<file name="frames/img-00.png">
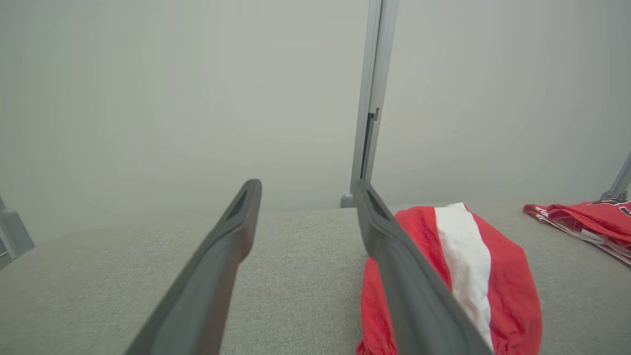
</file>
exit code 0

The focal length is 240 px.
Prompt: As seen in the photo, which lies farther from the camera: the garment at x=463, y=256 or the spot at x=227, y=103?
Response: the spot at x=227, y=103

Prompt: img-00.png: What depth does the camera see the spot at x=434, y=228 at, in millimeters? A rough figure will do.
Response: 228 millimetres

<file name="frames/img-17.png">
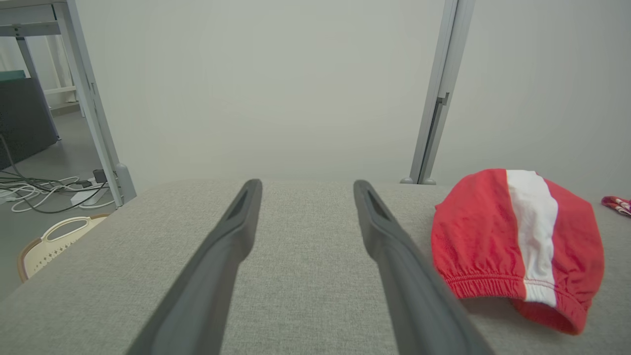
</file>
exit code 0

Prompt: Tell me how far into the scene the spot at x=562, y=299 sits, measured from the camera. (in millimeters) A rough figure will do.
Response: 180 millimetres

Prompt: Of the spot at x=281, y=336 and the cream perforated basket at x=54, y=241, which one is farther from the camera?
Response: the cream perforated basket at x=54, y=241

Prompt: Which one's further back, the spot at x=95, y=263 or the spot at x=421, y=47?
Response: the spot at x=421, y=47

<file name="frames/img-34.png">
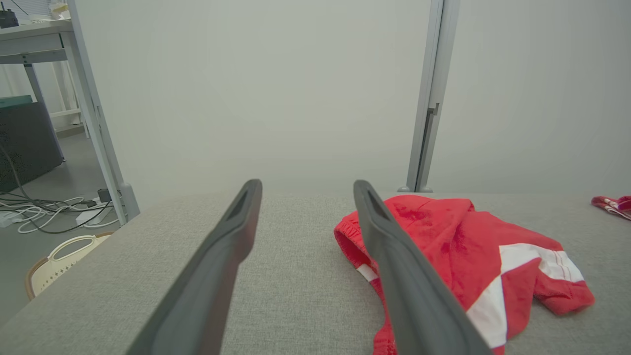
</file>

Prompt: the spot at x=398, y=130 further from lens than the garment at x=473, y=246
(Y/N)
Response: Y

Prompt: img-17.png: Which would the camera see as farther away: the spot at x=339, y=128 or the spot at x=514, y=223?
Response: the spot at x=339, y=128

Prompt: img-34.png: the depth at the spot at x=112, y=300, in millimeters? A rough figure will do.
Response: 259 millimetres

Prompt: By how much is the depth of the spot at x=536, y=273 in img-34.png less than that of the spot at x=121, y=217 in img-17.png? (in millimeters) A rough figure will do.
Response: 153 millimetres

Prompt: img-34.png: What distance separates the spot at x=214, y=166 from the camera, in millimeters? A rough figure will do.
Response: 834 millimetres

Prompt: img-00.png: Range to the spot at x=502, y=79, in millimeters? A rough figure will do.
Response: 686 millimetres

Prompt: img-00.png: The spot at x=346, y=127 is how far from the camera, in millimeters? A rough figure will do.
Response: 684 millimetres

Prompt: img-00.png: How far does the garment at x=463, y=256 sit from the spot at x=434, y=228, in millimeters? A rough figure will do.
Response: 36 millimetres

